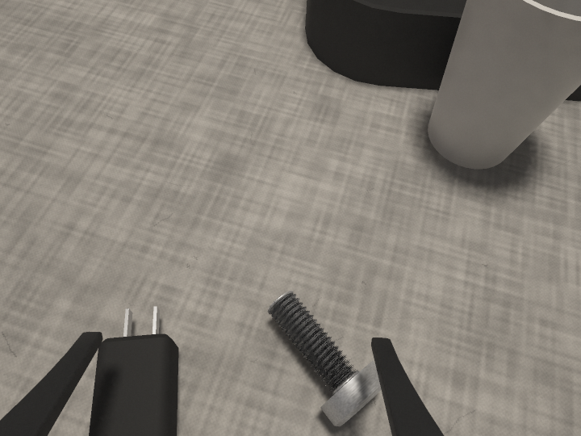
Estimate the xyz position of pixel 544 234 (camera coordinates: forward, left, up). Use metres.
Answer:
(0.252, -0.145, -0.009)

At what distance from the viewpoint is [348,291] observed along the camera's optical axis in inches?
9.02

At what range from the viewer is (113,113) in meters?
0.281

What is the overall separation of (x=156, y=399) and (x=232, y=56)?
0.759 feet

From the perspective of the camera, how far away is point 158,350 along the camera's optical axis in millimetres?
185

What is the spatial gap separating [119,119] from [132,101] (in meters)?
0.017

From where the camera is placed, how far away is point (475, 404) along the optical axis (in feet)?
0.672

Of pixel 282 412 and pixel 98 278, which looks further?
pixel 98 278

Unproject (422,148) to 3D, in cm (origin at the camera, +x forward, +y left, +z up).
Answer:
(27.9, -8.4, 4.4)

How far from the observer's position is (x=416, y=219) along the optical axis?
253 mm

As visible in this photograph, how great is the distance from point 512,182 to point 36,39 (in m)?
0.336

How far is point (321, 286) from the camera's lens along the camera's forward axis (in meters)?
0.230

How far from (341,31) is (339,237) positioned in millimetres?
135

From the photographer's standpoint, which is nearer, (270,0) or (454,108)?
(454,108)

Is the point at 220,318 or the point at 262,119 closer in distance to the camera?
the point at 220,318

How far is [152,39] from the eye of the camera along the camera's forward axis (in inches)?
12.47

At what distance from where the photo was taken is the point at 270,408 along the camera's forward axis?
0.655 feet
